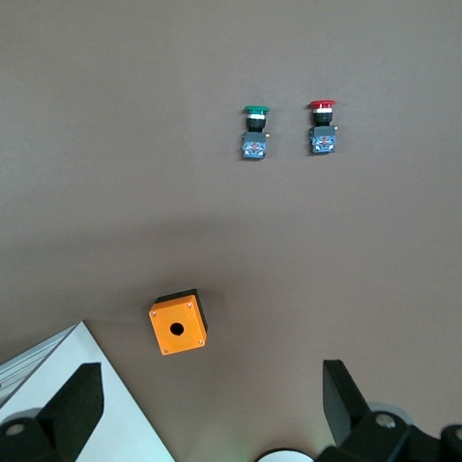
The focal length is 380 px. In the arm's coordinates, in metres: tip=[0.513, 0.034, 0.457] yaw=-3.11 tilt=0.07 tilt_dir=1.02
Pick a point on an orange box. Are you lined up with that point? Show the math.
Orange box: pixel (176, 314)
Going straight down, the gripper lands at: (239, 218)
Offset right in the picture ≈ -0.100 m
Offset up in the picture ≈ -0.144 m
Picture right, in the arm's axes = (cos(yaw), sin(yaw)) = (cos(-3.11), sin(-3.11)) = (-1.000, -0.032)
Picture up, in the arm's axes = (-sin(yaw), cos(yaw)) = (0.032, -1.000)
Move = offset right × picture right + offset up × picture up = -0.100 × (-1.000, -0.032) + (-0.144) × (0.032, -1.000) = (0.095, 0.147) m
Goal = tip + move = (0.513, 0.034) + (0.095, 0.147) = (0.608, 0.181) m
Distance to move = √(0.095² + 0.147²) = 0.175 m
Lined up (within 0.02 m)? 0.175 ≥ 0.02, so no
